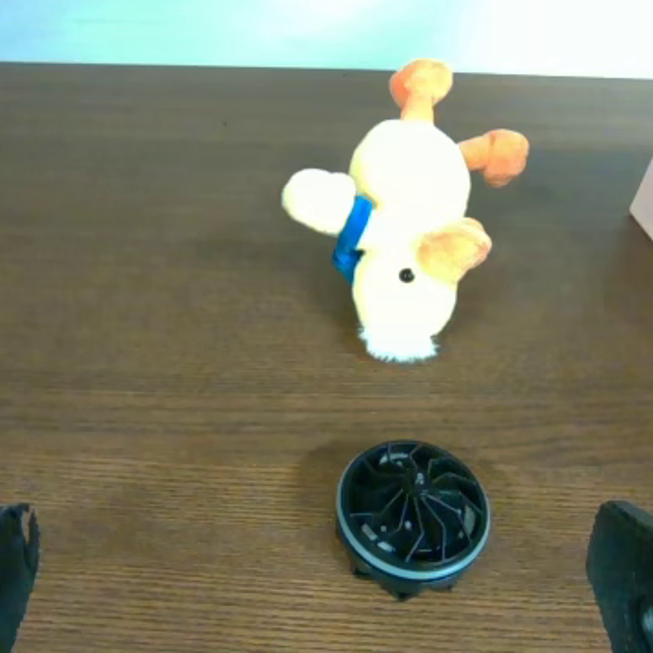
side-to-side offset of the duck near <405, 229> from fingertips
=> right by 4.0 cm
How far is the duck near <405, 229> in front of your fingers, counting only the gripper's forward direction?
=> 18.8 cm
